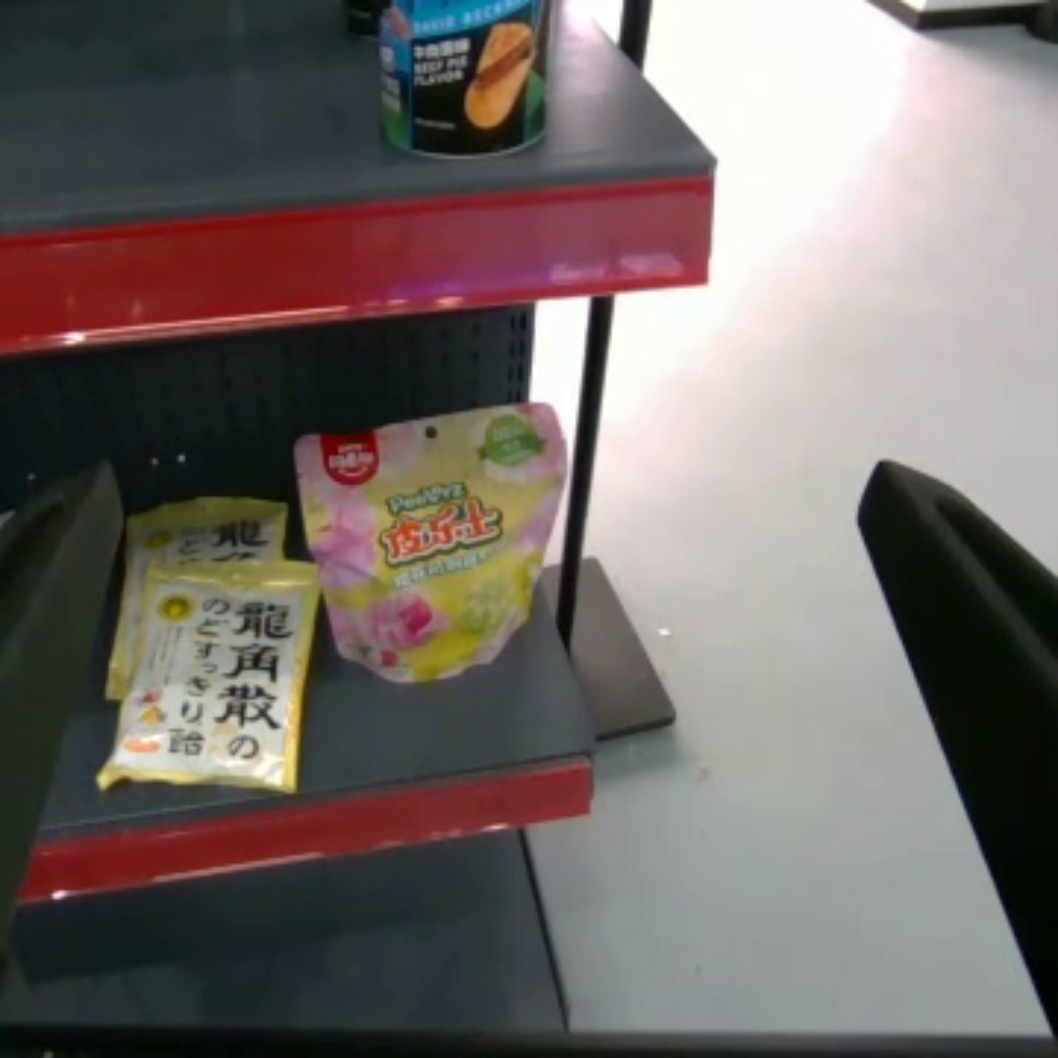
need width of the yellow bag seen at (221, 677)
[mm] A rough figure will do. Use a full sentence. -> The breadth of the yellow bag seen at (221, 677) is about 119mm.
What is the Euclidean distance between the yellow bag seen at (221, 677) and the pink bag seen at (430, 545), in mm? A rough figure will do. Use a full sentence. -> The actual distance between the yellow bag seen at (221, 677) and the pink bag seen at (430, 545) is close to 184mm.
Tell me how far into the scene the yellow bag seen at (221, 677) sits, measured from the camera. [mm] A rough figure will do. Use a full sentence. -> As far as I can tell, the yellow bag seen at (221, 677) is 697mm from the camera.
